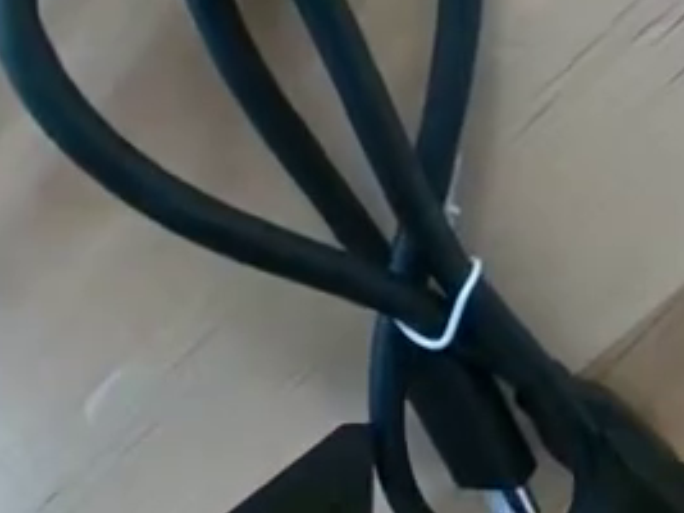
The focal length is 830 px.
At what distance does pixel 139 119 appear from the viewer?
0.332ft

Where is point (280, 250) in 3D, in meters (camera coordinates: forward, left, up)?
(0.096, 0.007, 0.001)

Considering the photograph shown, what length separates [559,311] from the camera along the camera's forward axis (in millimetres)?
113

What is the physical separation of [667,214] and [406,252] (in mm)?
36

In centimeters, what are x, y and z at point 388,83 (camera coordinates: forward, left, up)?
(10.1, -0.6, 2.0)

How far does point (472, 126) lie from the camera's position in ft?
0.338

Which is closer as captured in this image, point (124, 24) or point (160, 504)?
point (124, 24)

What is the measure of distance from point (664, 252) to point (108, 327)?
75 mm

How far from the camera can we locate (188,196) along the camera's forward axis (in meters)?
0.093

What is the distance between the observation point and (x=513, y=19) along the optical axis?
99mm

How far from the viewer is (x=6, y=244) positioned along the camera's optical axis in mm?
106

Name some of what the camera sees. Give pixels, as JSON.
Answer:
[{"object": "black cable", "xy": [331, 201]}, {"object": "thin white tie", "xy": [449, 324]}]

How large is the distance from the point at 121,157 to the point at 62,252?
0.021 meters

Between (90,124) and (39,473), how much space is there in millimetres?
54

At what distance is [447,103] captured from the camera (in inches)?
3.90

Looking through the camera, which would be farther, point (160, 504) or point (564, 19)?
point (160, 504)

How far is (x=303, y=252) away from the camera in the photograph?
9.7cm
